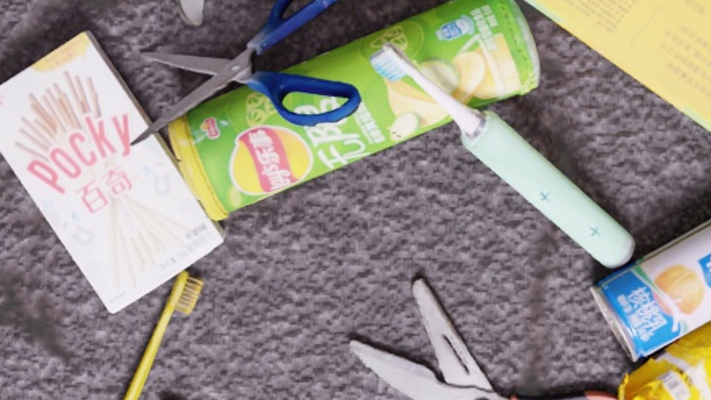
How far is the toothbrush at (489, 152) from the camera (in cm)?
73.4
